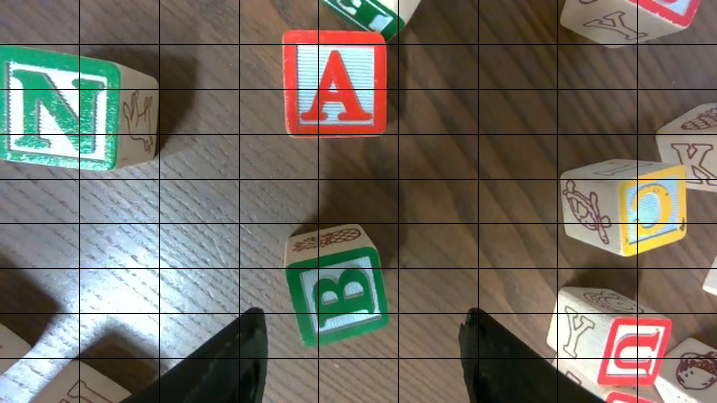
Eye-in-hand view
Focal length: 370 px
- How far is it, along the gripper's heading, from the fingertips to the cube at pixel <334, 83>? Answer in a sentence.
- The forward distance from the fingertips along the gripper's pointing direction to the cube at pixel <334, 83> is 0.038 metres.
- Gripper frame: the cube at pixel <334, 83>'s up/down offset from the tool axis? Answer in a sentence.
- According to the wrist camera, the cube at pixel <334, 83> sits relative to the claw's center line at 0.057 metres up.
